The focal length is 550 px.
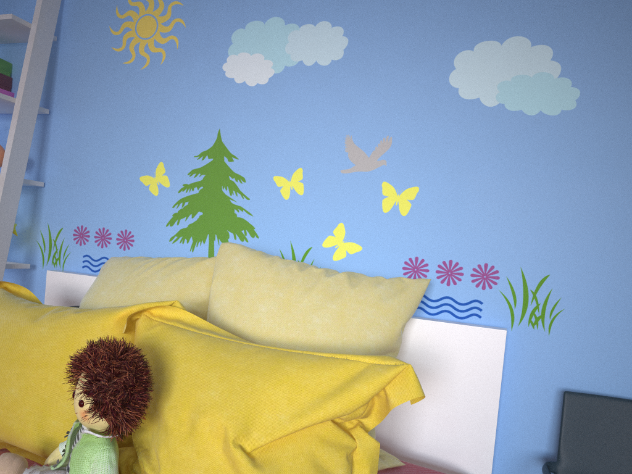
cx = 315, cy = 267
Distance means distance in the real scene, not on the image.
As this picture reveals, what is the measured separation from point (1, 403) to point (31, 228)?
1.07m

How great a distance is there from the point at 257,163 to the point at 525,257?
0.86 metres

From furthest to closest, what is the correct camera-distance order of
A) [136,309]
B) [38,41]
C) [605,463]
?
[38,41], [605,463], [136,309]

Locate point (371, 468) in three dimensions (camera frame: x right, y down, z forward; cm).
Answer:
(11, 38, 105)

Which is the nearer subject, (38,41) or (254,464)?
(254,464)

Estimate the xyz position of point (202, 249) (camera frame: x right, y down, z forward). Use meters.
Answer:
(-0.38, -0.06, 1.82)

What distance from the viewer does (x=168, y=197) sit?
1865 millimetres

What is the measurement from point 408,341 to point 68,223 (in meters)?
1.32

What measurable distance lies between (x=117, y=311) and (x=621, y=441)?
125 centimetres

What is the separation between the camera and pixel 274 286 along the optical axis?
138 cm

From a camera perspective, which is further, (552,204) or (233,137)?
(233,137)

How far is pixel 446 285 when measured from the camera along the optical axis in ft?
5.12

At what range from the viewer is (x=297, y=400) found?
1002 mm

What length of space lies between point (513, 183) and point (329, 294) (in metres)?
0.60

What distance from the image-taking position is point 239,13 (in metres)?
1.77

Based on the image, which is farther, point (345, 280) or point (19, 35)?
point (19, 35)

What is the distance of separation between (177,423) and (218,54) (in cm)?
126

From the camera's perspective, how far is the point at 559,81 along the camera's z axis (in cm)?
146

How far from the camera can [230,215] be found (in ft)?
5.86

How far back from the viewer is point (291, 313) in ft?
4.37

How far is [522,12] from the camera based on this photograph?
1491 mm

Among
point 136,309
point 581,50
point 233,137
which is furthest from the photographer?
point 233,137

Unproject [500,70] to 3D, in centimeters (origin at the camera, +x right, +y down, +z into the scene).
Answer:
(51, -54, 151)
